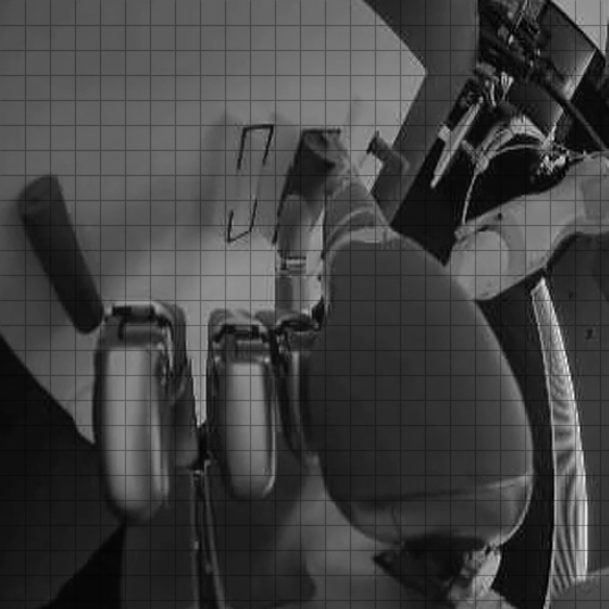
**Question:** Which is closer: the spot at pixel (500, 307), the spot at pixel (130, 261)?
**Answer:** spot at pixel (130, 261)

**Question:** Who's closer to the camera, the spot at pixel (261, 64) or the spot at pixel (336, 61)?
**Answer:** spot at pixel (261, 64)

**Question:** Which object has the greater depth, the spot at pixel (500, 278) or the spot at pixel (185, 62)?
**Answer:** spot at pixel (500, 278)

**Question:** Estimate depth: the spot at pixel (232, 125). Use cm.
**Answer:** 10.2

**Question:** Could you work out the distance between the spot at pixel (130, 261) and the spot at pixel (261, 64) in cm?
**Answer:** 9.5

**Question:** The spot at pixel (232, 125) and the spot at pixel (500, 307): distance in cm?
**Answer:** 228.5

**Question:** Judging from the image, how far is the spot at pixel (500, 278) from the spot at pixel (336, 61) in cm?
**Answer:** 35.8

